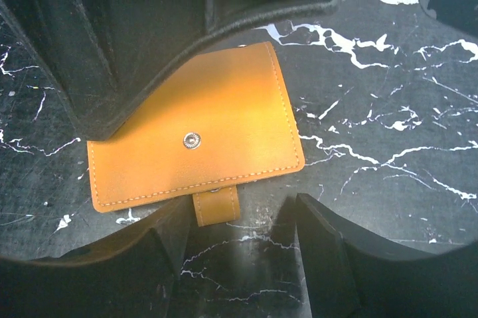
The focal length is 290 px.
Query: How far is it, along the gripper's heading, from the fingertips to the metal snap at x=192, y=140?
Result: 1.8 centimeters.
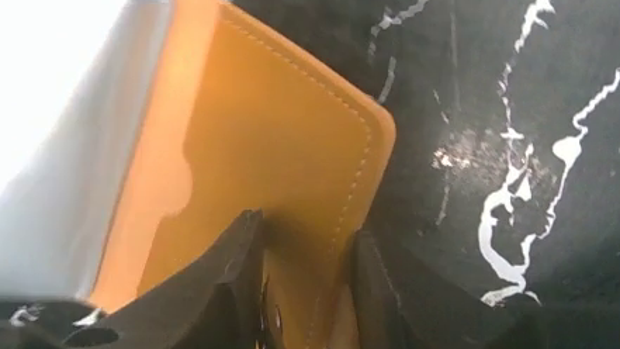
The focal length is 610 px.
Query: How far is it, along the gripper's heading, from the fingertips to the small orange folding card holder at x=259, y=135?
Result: 1.2 centimeters.
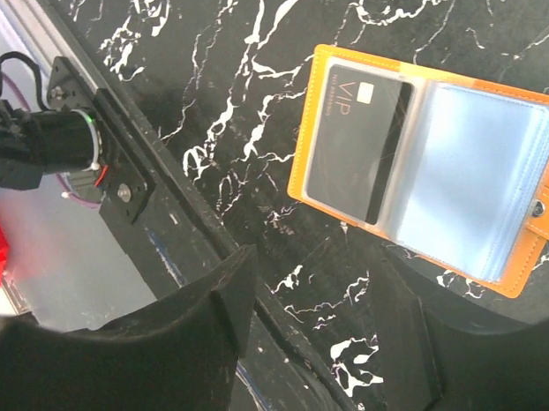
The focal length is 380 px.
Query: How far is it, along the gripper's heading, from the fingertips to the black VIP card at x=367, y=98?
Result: 10.4 centimeters.
